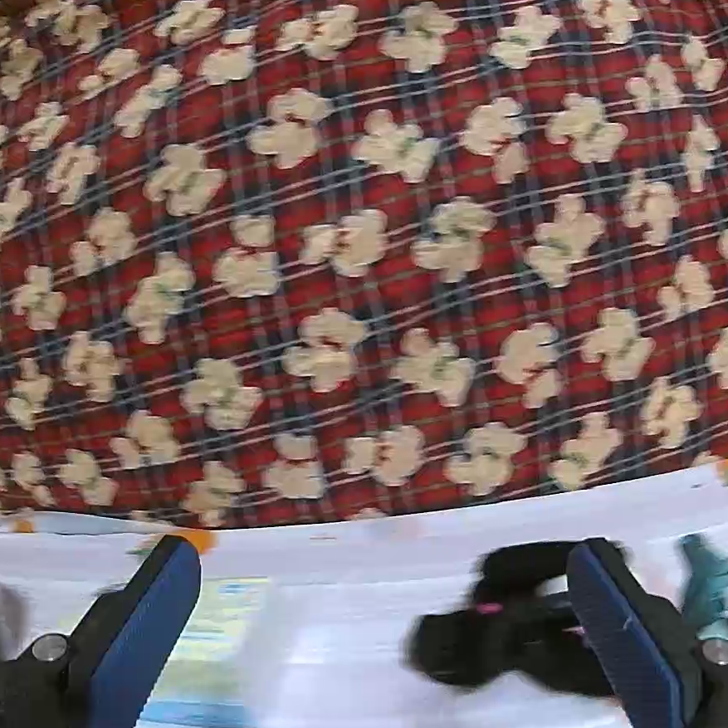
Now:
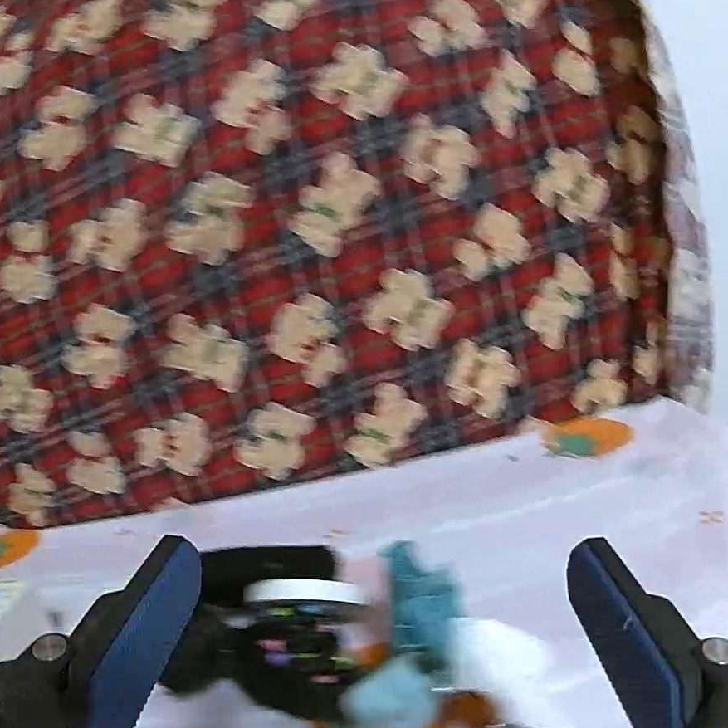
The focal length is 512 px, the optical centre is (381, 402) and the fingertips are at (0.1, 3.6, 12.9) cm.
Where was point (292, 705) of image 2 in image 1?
[595, 689]
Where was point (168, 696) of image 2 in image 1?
[446, 689]
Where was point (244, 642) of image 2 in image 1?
[551, 630]
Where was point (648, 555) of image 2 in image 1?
out of view
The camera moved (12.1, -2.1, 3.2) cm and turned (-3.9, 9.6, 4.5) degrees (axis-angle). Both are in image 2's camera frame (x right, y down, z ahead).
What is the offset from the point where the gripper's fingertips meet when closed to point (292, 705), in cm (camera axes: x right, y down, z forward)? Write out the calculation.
Same point in image 1: (595, 689)
Lens distortion: too large to triangulate
Estimated depth ≈ 20.3 cm
Right of the camera ≈ -4.1 cm
Down from the camera ≈ 13.9 cm
From the fingertips = (right, down, depth) - fingertips = (-4.1, 13.9, 20.3) - (0.1, 3.6, 12.9) = (-4.2, 10.3, 7.4) cm
Is that point where the fingertips would close? no
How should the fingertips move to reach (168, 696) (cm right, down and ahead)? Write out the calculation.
Same point in image 1: (446, 689)
Lens distortion: too large to triangulate
Estimated depth ≈ 22.3 cm
Right of the camera ≈ -11.4 cm
Down from the camera ≈ 15.7 cm
From the fingertips = (right, down, depth) - fingertips = (-11.4, 15.7, 22.3) - (0.1, 3.6, 12.9) = (-11.5, 12.1, 9.4) cm
Is that point where the fingertips would close? no
